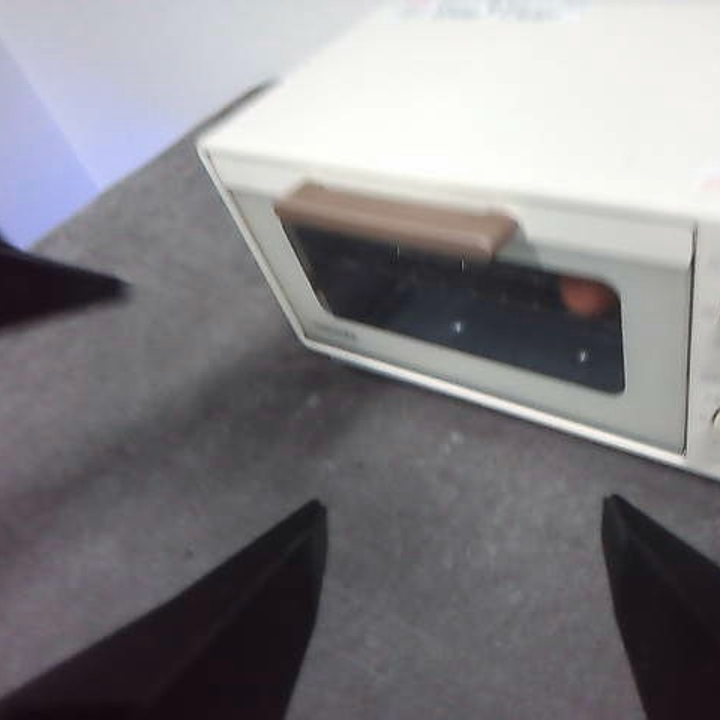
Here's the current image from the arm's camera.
My camera shows the toaster oven @ (600, 221); should I move up or down in this frame to point straight at it?
Answer: Up
how much further forward from the fingertips to the toaster oven @ (600, 221)
Answer: ~7.3 inches
I need to center on the toaster oven @ (600, 221). Shift left or right?
Answer: Right
